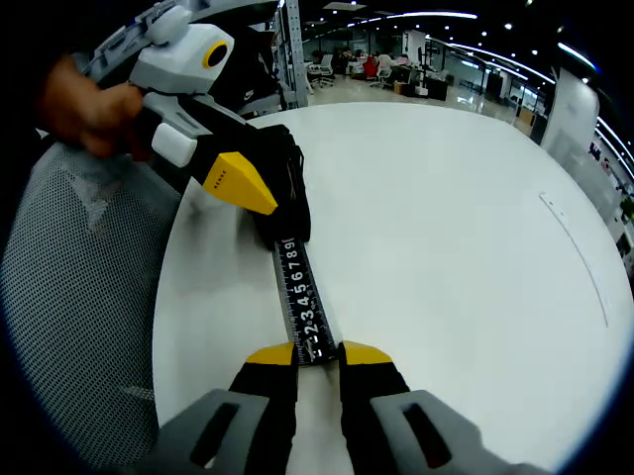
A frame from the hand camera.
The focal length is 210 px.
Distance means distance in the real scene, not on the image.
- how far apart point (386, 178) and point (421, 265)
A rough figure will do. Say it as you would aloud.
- Five inches.
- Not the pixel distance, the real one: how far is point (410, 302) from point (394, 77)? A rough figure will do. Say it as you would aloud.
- One hundred ninety-four inches.
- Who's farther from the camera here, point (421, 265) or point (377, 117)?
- Point (377, 117).
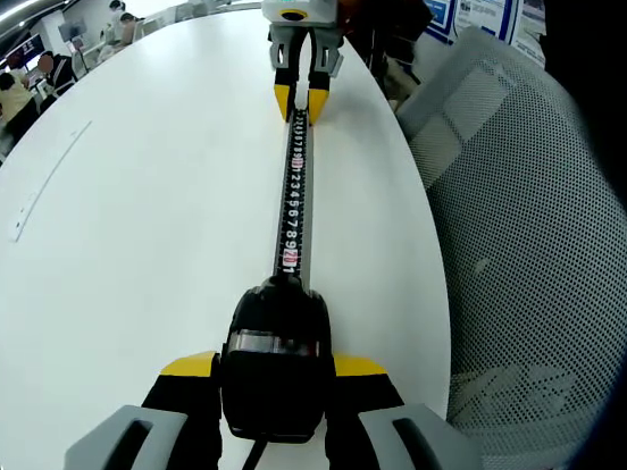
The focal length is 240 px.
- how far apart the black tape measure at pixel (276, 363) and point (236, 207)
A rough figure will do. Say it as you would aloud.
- Seven inches.
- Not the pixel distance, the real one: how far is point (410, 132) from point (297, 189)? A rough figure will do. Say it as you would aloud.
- Eight inches.
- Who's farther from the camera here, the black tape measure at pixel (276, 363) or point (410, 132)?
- Point (410, 132).
